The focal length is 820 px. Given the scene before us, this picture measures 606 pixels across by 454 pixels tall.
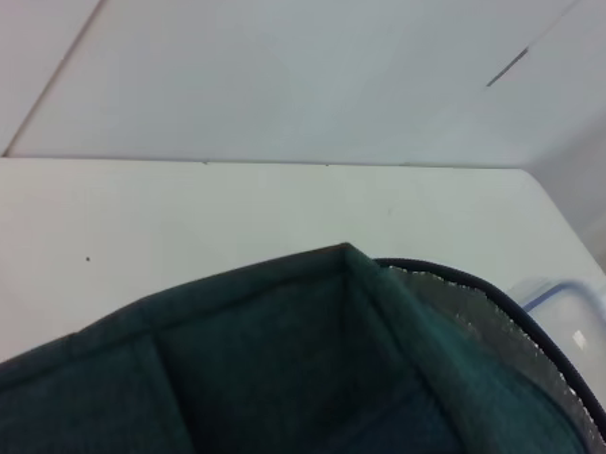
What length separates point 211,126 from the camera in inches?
20.22

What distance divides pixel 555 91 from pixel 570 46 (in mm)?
75

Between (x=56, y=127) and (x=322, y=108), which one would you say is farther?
(x=322, y=108)

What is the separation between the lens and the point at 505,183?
85.6 centimetres

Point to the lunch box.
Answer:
(580, 350)

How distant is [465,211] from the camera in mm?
757

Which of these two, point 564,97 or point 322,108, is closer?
point 322,108

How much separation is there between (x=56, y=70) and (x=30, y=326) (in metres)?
0.123

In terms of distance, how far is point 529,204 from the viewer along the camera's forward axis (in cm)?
86.5

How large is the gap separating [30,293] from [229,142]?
0.189 meters

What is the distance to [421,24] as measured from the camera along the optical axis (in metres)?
0.527

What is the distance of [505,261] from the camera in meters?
0.746

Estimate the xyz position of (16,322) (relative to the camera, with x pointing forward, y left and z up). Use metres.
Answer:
(0.379, 0.130, -0.044)

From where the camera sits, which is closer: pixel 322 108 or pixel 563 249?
pixel 322 108

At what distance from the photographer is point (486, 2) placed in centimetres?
54.1

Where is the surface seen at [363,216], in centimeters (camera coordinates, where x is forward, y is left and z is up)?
(63.4, -4.6, 0.8)

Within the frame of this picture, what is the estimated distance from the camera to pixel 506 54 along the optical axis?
2.053ft

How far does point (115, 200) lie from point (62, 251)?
2.27 inches
